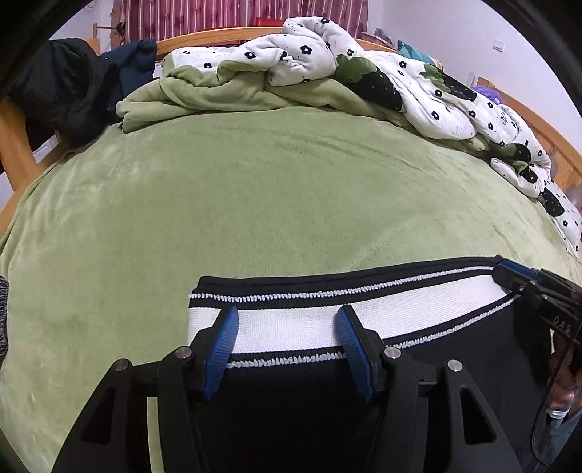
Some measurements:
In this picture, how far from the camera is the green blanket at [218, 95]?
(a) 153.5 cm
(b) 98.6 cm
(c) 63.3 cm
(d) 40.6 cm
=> (d) 40.6 cm
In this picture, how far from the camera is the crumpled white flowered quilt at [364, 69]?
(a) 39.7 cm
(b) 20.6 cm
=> (a) 39.7 cm
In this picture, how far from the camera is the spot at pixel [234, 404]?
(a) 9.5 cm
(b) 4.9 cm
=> (a) 9.5 cm
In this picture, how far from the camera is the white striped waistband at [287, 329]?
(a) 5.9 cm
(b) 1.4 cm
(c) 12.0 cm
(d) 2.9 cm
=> (c) 12.0 cm
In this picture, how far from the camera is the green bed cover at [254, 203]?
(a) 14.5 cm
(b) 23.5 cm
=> (b) 23.5 cm
